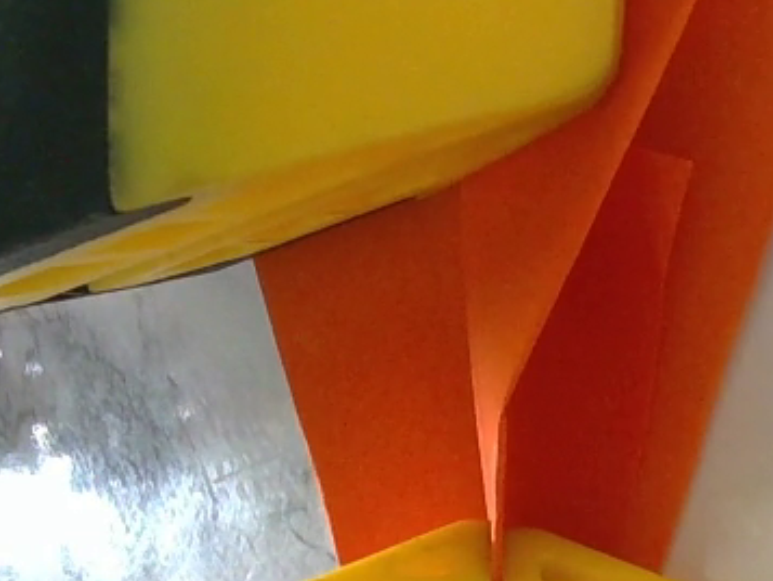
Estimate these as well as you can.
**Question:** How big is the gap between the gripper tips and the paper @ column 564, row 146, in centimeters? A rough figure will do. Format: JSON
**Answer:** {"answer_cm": 5}

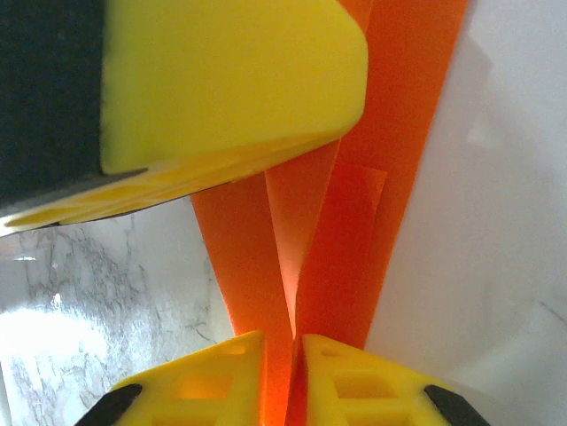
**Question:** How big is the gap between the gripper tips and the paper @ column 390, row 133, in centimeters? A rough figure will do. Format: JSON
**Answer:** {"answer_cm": 6}

